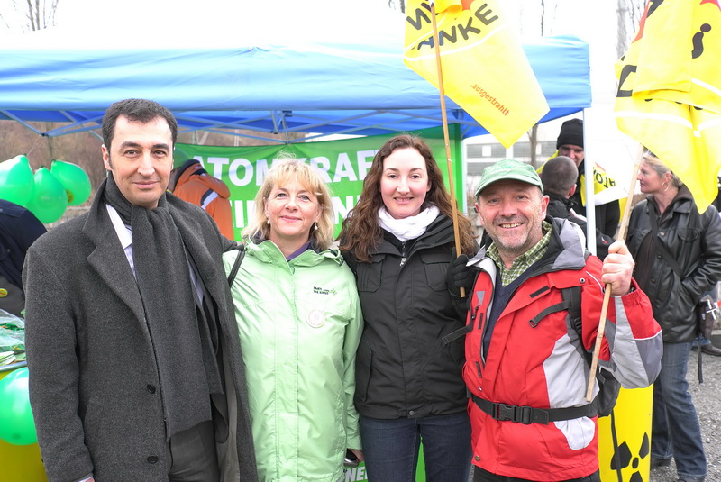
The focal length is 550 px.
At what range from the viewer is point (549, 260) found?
1.98 metres

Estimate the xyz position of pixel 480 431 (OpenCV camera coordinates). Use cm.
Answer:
(46, 73, 209)

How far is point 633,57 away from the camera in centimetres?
205

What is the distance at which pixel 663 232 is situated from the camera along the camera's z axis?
3875 millimetres

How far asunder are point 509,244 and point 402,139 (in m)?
0.74

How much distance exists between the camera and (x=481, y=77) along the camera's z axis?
92.8 inches

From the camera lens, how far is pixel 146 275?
1.82m

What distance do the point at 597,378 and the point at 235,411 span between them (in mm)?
1371

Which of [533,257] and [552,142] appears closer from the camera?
[533,257]

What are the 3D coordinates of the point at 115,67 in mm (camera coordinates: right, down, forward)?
(-1403, -997, 3139)

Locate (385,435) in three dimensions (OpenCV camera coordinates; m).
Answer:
(0.10, 0.82, 2.30)

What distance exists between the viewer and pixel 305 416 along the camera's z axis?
82.1 inches

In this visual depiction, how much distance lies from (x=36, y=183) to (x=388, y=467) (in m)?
3.92

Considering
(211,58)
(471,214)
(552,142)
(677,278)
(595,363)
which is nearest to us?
(595,363)

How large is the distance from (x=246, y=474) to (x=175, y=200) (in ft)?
3.47

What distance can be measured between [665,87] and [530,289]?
2.75ft

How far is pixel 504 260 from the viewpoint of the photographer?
2.15 meters

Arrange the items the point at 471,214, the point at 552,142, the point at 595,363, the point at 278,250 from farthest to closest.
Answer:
1. the point at 552,142
2. the point at 471,214
3. the point at 278,250
4. the point at 595,363

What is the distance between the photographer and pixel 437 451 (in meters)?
2.33

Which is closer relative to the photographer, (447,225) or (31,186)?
(447,225)

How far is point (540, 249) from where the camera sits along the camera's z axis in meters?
2.06

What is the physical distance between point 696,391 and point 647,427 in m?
2.97

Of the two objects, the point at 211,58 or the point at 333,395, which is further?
the point at 211,58
